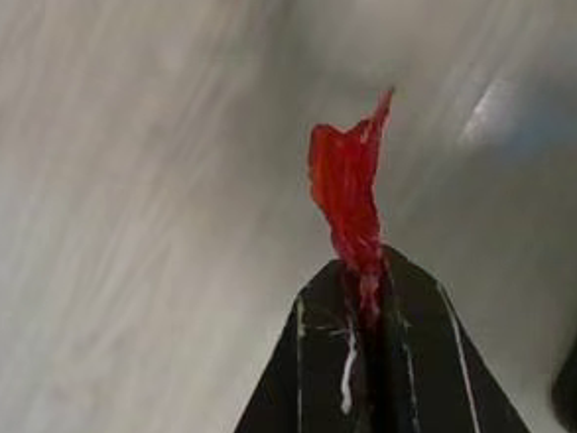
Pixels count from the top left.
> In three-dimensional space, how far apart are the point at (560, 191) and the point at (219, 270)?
About 0.278 meters.
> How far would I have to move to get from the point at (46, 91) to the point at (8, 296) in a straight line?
About 0.192 meters.
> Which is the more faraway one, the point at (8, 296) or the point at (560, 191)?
The point at (8, 296).
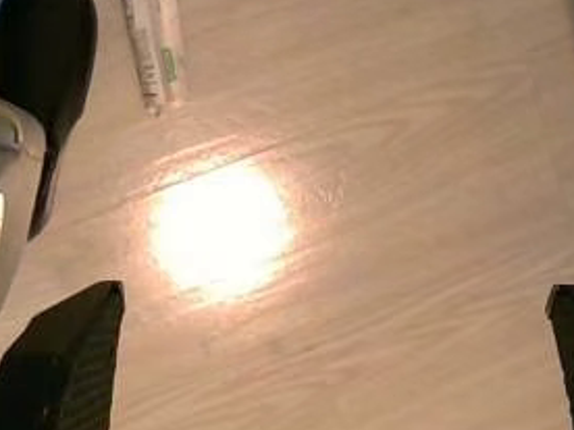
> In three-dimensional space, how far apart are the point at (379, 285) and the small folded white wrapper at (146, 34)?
About 0.278 meters.
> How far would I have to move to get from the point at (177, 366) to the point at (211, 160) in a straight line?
About 0.174 meters.
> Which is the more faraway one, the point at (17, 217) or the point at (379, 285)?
The point at (379, 285).
